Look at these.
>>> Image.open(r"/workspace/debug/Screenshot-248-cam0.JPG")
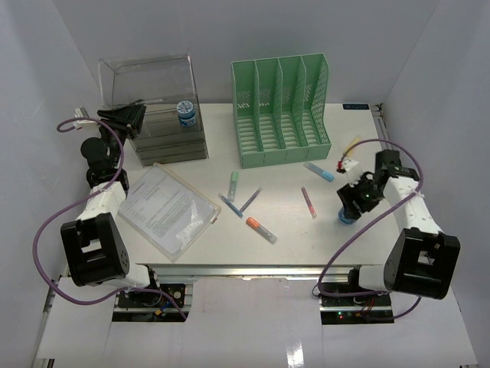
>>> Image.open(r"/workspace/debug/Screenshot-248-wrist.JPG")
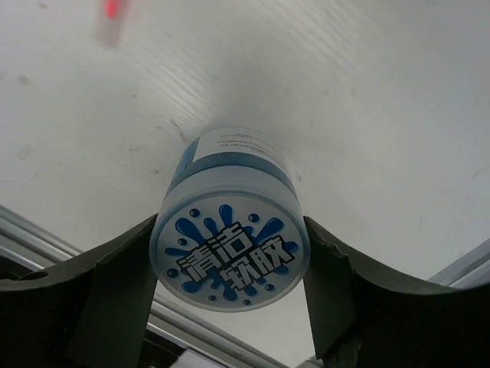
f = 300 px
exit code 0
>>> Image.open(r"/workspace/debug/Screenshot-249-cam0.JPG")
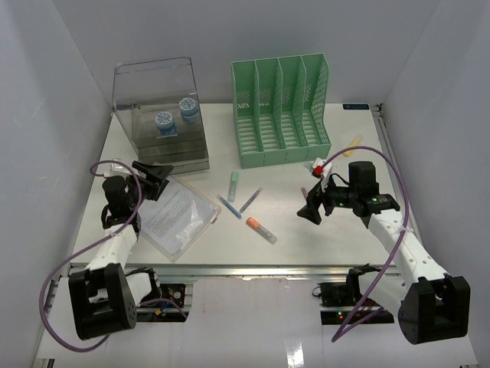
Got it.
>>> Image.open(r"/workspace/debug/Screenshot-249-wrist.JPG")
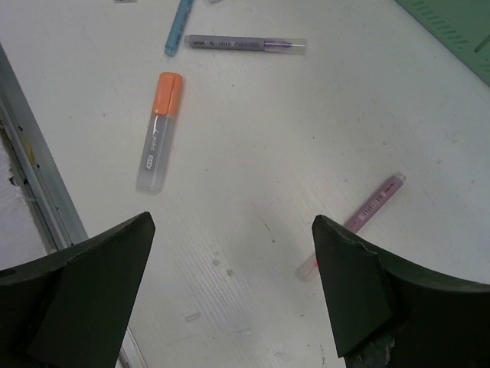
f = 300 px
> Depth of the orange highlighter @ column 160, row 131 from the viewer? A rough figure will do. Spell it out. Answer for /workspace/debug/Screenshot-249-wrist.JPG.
twenty-eight centimetres
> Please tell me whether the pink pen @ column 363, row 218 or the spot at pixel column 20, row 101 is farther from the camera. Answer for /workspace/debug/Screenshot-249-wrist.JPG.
the spot at pixel column 20, row 101
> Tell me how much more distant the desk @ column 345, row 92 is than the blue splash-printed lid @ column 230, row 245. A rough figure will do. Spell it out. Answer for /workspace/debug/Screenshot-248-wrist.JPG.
seven centimetres
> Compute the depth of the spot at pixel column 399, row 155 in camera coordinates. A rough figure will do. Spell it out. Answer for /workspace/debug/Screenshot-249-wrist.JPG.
twenty-six centimetres
